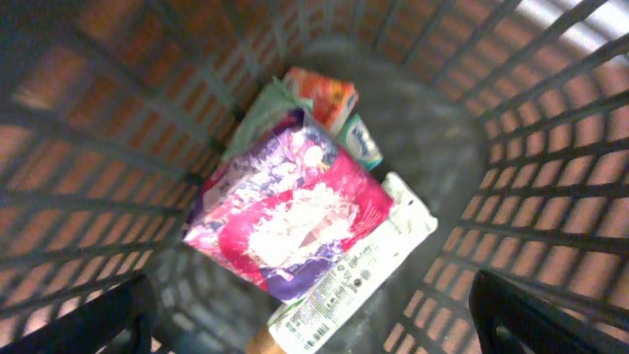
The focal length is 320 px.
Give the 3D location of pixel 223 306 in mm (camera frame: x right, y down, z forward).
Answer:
(-86, 118, 293)

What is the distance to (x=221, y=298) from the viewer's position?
29.4 cm

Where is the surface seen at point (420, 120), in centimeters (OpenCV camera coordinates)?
(9.7, -5.4, 29.7)

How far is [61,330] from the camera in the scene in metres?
0.065

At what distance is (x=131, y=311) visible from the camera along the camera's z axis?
0.278 ft

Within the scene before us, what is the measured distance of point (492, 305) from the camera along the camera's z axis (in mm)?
82

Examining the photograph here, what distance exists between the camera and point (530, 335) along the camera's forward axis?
0.222 ft

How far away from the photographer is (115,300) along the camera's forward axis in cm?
7.9

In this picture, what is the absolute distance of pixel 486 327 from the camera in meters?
0.085

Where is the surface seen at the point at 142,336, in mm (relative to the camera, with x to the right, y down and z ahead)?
(-50, 45, 91)

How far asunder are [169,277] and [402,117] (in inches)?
10.22

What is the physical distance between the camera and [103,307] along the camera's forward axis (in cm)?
7.6

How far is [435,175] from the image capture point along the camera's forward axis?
11.66 inches
